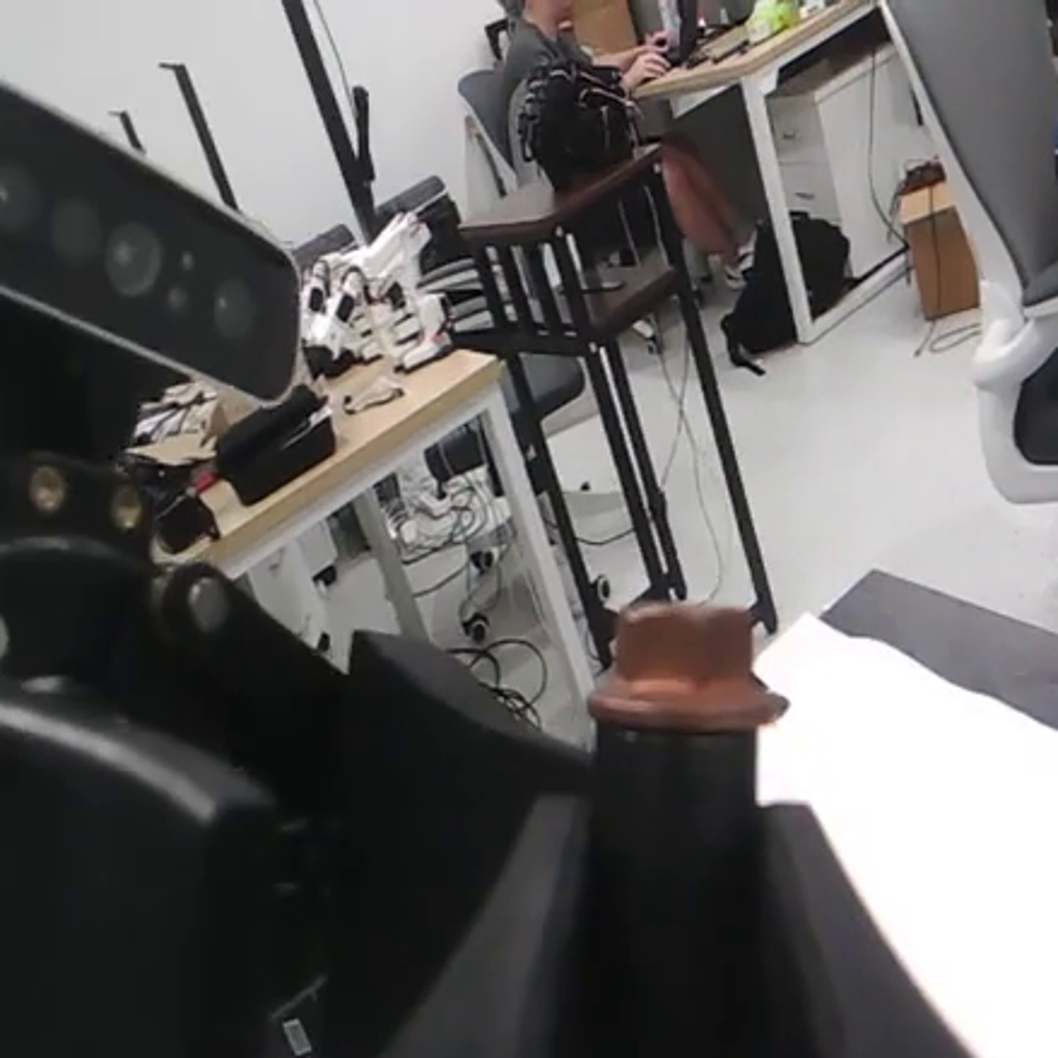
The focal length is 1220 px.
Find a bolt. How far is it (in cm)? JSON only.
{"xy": [685, 668], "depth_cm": 11.7}
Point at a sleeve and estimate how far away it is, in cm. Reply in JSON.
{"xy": [680, 941], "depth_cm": 11.4}
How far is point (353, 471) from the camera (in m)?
1.587
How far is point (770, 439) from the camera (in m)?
3.084
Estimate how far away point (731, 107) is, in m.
3.496
